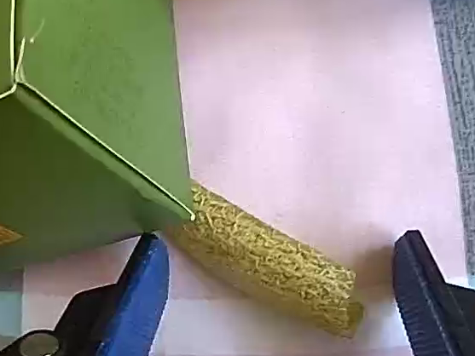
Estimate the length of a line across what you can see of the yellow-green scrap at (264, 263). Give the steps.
Real size ≈ 4.6 cm
Edge pixels: (188, 221), (362, 318)
Size in pixels = √((362 − 188)² + (318 − 221)²) = 199 px
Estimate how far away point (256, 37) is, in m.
0.153
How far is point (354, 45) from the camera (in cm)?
14.6
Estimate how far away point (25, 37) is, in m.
0.074
